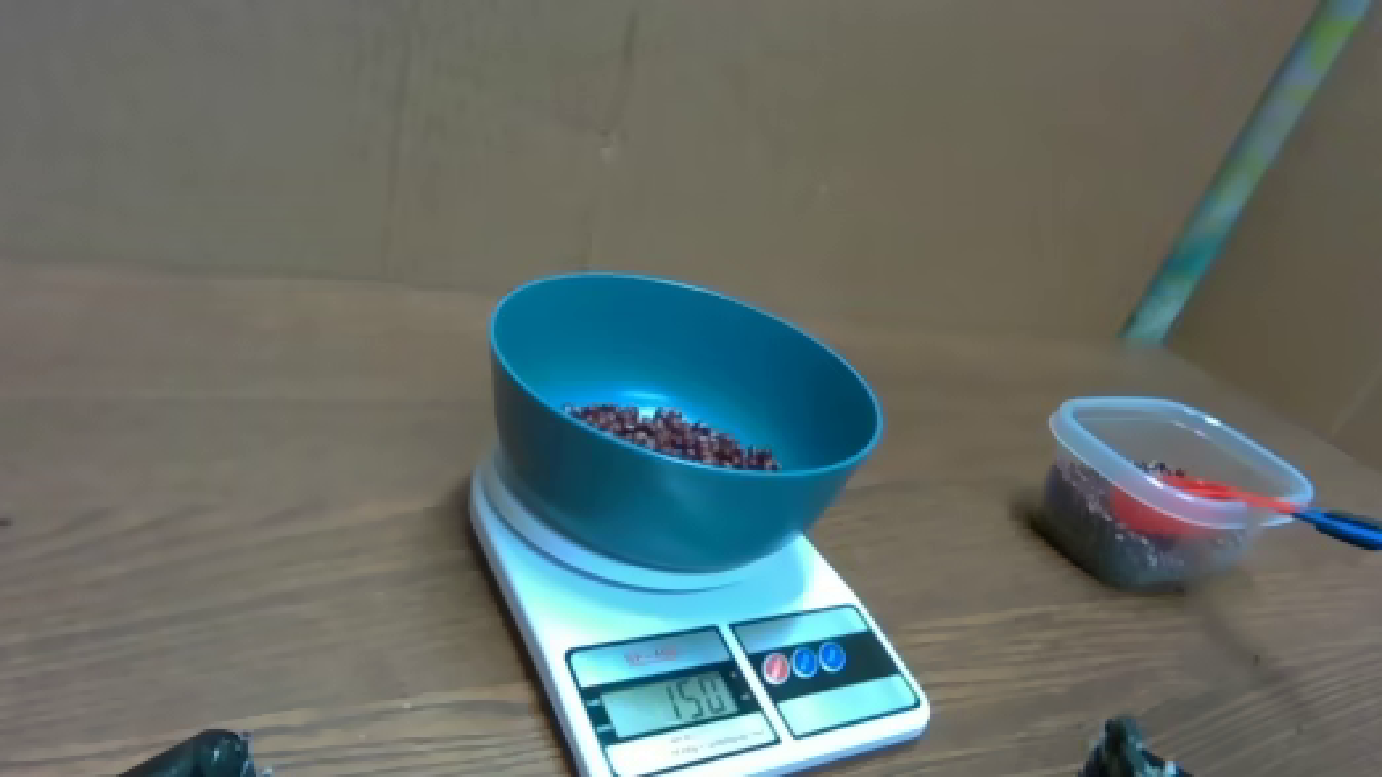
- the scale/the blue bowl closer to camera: the scale
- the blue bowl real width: 13.6 centimetres
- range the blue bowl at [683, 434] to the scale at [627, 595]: 10.9 centimetres
